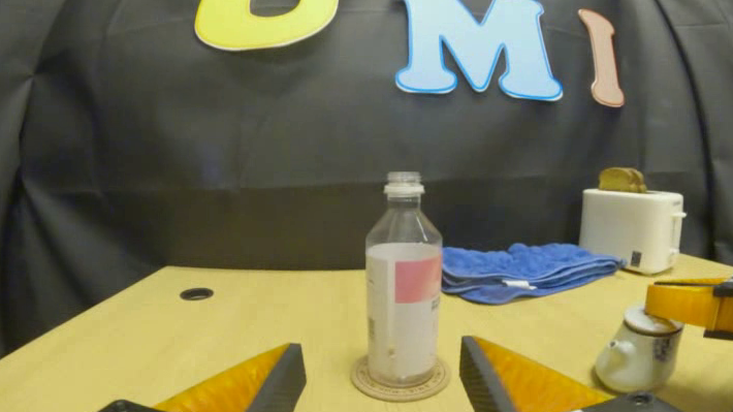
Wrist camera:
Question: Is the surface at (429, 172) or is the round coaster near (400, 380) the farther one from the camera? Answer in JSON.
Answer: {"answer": "surface at (429, 172)"}

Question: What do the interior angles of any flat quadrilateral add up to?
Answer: They add up to 360 degrees.

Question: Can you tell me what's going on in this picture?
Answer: Robot gripper fingers reach toward a clear bottle on a light wooden table, with a blue cloth, a white toaster and a small white pot nearby and colorful letters on a black backdrop.

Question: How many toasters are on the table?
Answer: There is one toaster on the table.

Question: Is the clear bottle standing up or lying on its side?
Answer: Standing upright

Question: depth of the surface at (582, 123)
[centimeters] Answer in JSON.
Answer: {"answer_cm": 67.5}

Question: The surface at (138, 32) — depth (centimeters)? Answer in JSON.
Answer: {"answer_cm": 57.1}

